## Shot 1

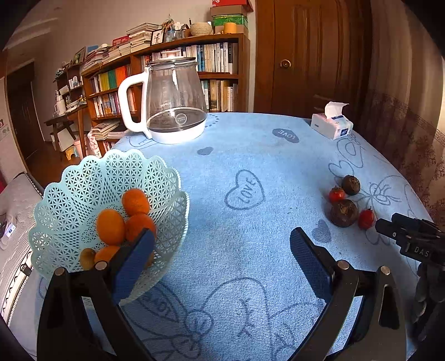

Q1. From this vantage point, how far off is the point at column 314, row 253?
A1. It's roughly 7.8 centimetres from the lens.

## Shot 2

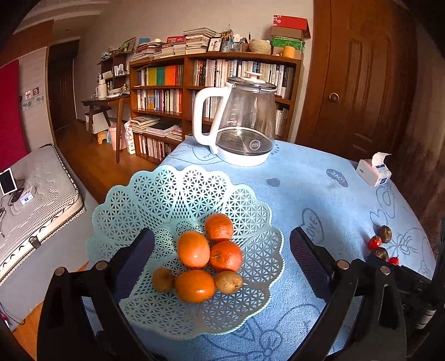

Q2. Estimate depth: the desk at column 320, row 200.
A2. It's roughly 30.4 centimetres from the lens.

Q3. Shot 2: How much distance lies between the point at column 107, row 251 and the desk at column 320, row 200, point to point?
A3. Best guess: 36.3 centimetres.

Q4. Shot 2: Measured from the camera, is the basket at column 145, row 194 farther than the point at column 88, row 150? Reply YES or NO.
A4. NO

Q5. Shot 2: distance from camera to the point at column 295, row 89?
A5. The depth is 79.7 centimetres.

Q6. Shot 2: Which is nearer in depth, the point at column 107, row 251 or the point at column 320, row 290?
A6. I'd say the point at column 320, row 290.

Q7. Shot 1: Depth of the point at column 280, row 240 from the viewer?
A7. Close to 18.6 centimetres.

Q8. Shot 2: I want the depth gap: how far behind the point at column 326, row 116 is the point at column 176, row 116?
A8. 41.0 centimetres behind.

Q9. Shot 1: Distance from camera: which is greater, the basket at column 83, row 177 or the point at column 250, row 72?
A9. The more distant is the point at column 250, row 72.

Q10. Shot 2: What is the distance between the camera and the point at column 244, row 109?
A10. About 32.7 centimetres.

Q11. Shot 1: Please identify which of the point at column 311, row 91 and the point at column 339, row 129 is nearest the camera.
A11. The point at column 339, row 129, it seems.

